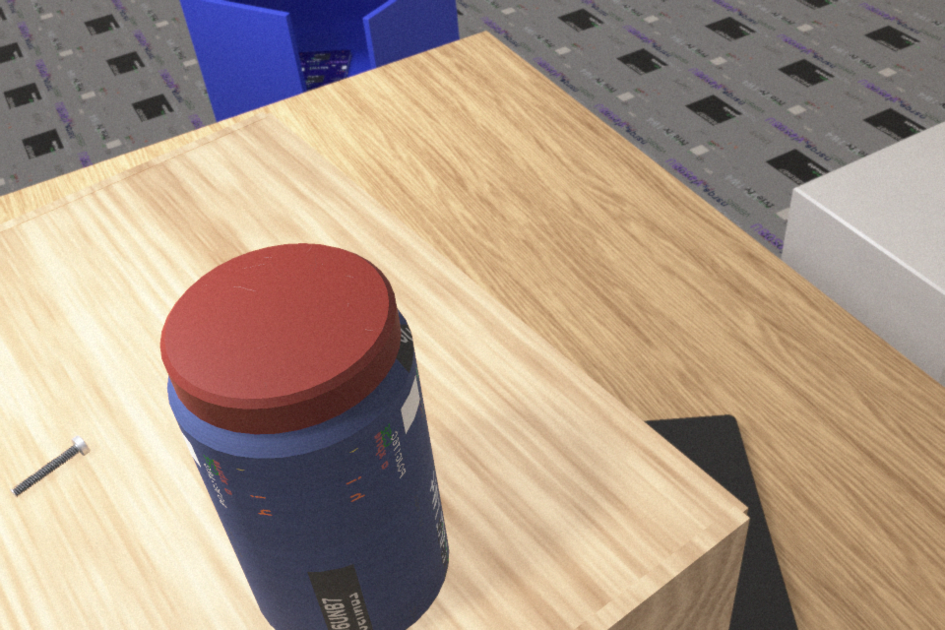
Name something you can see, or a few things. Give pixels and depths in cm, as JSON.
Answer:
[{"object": "jar", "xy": [311, 435], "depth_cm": 28.5}]

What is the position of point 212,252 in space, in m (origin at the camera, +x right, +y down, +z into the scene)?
(-0.146, -0.035, 0.550)

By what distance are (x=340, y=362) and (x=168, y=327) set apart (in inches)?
2.27

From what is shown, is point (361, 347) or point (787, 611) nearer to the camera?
point (361, 347)

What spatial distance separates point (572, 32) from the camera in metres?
3.736

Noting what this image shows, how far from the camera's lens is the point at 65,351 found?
0.501 m

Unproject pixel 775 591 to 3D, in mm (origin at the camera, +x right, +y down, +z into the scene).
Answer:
(310, 283, 1009)

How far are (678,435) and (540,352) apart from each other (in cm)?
73.5

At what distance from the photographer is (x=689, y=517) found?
0.399m

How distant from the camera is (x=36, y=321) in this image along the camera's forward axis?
52.0 centimetres

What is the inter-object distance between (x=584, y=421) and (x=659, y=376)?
83.4 cm

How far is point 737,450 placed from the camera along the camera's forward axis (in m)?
1.143

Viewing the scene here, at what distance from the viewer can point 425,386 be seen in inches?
18.24

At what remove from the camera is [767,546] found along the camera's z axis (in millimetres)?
1047

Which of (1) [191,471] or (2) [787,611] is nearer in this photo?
(1) [191,471]

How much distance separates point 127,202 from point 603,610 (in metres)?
0.384

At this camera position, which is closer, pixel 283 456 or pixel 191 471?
pixel 283 456

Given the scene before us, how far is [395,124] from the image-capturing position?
173.3 cm
